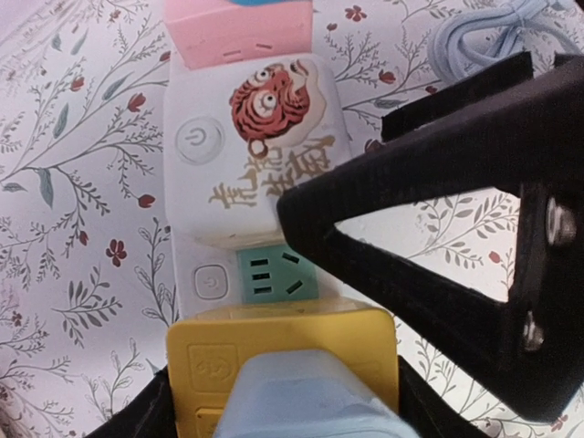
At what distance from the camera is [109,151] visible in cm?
19.0

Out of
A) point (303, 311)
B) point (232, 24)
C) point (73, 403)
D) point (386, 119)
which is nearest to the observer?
point (303, 311)

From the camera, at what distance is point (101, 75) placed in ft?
0.661

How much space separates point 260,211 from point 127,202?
0.141m

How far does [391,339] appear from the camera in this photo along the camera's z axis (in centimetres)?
6.9

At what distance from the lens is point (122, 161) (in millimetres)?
188

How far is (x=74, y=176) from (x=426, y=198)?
230mm

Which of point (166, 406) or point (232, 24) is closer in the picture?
point (166, 406)

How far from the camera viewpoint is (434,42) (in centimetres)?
15.8

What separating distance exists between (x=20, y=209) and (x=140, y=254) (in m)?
0.133

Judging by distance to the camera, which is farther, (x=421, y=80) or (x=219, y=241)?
(x=421, y=80)

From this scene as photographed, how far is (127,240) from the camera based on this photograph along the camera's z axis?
0.590 feet

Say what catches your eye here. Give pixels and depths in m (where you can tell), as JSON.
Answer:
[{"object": "pale blue plug", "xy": [306, 401], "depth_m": 0.046}, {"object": "yellow cube", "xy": [283, 342], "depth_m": 0.069}, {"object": "tiger sticker", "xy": [260, 151], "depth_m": 0.085}, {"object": "white power strip", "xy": [182, 237]}]

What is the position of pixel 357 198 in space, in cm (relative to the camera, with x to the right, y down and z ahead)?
(1.4, -0.3, 6.1)

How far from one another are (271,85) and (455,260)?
14.5 centimetres

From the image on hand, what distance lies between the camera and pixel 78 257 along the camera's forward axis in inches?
7.12

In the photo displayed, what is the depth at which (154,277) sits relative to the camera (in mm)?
175

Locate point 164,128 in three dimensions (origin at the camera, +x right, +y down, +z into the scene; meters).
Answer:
(-0.038, -0.027, 0.088)
